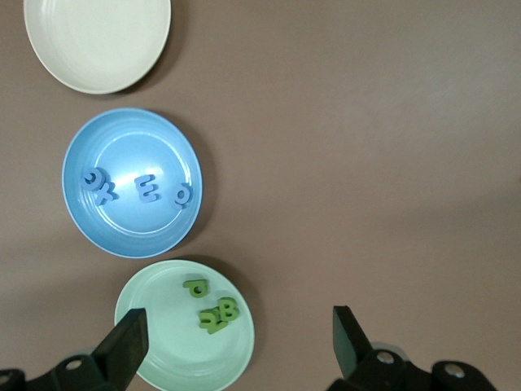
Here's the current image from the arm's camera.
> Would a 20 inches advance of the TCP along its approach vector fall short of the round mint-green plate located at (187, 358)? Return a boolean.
false
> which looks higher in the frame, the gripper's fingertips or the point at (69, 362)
the gripper's fingertips
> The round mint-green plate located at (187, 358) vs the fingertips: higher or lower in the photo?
lower
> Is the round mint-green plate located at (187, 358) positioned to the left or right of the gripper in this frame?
left
